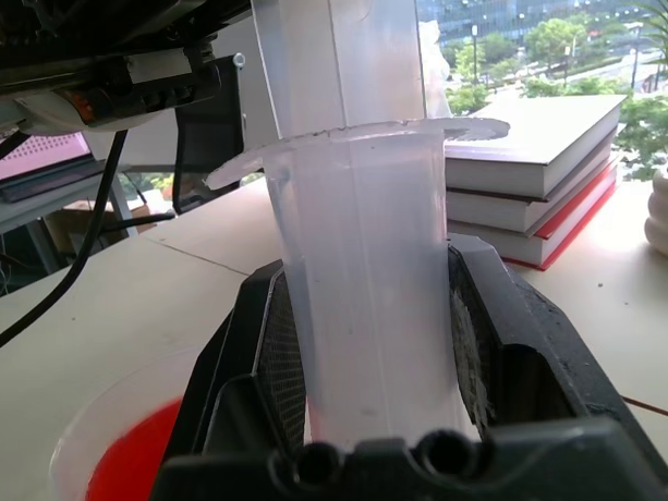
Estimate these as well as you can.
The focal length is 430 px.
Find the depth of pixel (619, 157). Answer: 17.5 in
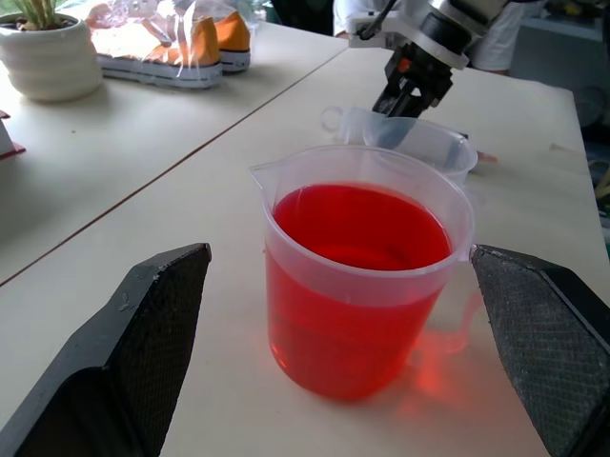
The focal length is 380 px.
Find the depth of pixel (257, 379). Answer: 8.0 in
